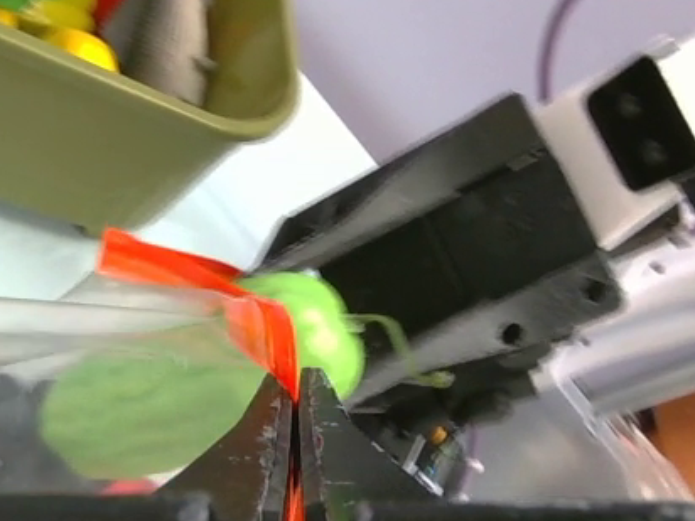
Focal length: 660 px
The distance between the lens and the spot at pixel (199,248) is 52.8 cm.
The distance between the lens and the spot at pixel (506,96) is 23.3 cm.
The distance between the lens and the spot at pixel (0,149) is 36.2 cm.
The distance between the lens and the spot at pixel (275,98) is 42.8 cm.
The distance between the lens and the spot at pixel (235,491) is 7.8 cm.
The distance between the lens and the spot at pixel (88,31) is 49.7 cm.
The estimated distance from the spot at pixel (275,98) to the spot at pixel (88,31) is 18.0 cm.
